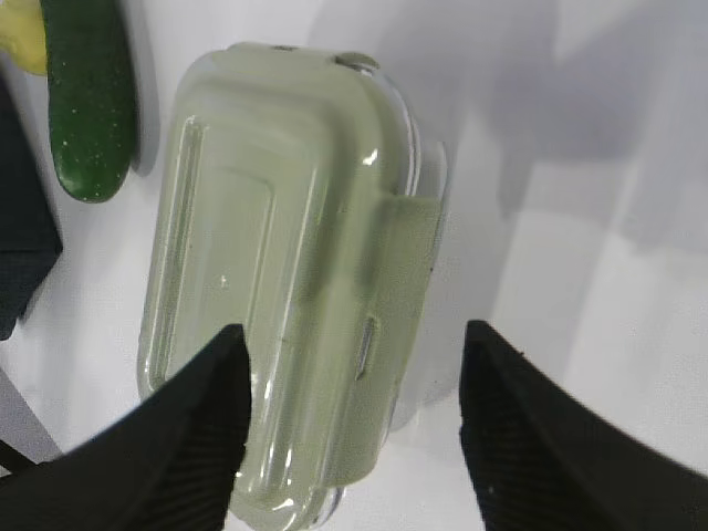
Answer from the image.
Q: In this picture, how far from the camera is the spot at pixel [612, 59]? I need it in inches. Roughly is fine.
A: It's about 6 in away.
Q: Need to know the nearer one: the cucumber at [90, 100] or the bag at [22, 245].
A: Going with the cucumber.
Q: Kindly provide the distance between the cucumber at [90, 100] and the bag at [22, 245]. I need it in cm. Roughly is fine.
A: That's roughly 14 cm.
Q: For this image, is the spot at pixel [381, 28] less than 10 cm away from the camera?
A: no
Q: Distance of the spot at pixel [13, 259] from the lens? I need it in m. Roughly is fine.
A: Estimated at 0.37 m.
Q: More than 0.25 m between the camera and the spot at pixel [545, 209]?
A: no
